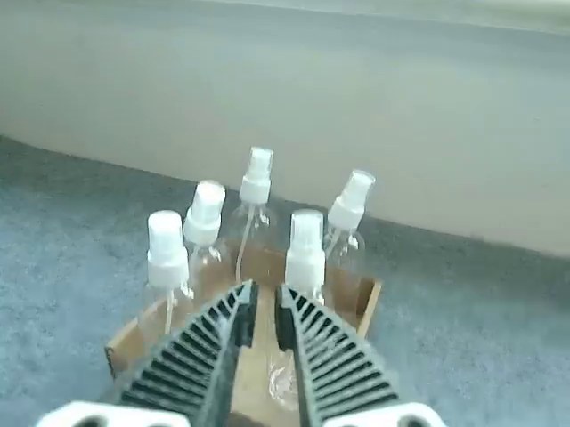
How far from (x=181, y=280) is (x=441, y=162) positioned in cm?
33.8

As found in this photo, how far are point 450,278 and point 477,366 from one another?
4.32 inches

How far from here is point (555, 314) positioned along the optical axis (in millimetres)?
372

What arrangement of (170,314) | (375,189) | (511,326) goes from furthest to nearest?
1. (375,189)
2. (511,326)
3. (170,314)

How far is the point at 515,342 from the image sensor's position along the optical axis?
338 millimetres

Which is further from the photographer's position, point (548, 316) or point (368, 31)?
point (368, 31)

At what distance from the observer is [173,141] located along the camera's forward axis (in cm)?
55.6

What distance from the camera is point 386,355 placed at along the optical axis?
1.044ft

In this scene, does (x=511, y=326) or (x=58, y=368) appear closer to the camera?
(x=58, y=368)

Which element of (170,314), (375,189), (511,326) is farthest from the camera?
(375,189)

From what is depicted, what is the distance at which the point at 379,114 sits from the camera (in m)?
0.453

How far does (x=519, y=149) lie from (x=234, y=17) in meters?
0.342

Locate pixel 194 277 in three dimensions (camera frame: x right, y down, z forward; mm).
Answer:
(-67, 43, 267)

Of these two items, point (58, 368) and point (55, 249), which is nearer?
point (58, 368)

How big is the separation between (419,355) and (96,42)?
1.740 feet

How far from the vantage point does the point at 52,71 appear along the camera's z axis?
0.566 meters

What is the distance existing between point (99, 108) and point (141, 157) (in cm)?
8.7

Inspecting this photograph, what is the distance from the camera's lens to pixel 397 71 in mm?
428

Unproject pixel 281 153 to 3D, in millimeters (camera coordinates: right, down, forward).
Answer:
(-17, -78, 513)

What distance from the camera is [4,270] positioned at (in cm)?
37.8

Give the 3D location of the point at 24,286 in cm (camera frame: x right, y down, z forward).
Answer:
(-24.3, 6.5, 36.1)

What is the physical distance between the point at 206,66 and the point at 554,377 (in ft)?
1.548

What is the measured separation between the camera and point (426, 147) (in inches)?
17.87
